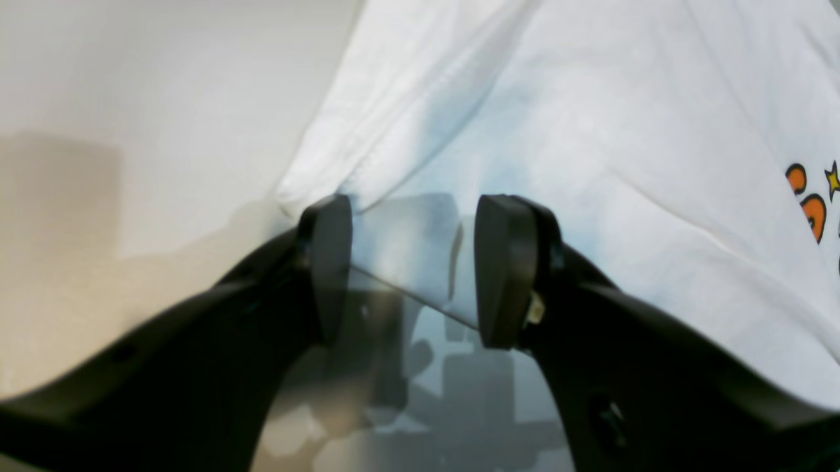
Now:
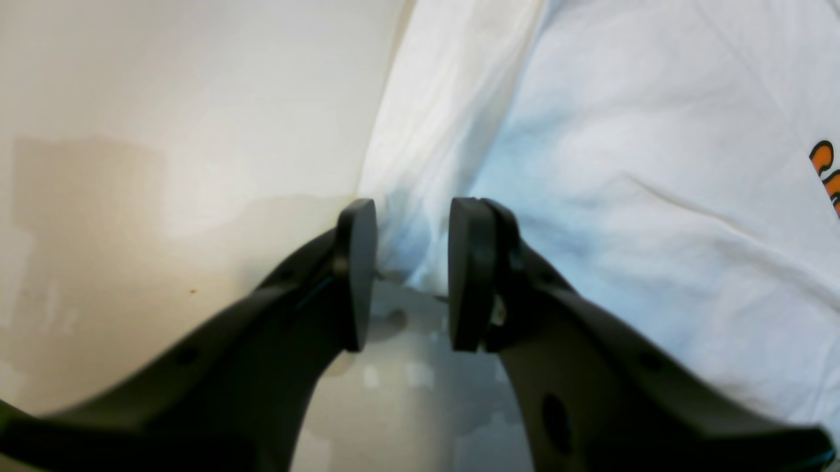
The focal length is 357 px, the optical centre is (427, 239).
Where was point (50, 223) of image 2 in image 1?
out of view
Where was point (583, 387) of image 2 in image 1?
on the gripper
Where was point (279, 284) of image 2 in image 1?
on the gripper
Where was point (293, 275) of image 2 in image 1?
on the gripper
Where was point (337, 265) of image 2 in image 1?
on the gripper
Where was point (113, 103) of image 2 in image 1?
out of view
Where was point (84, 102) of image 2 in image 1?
out of view
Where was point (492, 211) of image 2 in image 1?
on the gripper
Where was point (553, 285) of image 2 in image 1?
on the gripper
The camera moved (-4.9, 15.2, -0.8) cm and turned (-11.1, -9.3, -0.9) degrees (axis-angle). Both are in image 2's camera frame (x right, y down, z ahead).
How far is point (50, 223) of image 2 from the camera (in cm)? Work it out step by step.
In image 1: out of view, so can't triangulate
Depth by eye ≈ 12.5 cm
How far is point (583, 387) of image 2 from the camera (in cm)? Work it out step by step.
In image 1: it moves with the camera, so can't triangulate
Depth by eye ≈ 6.7 cm
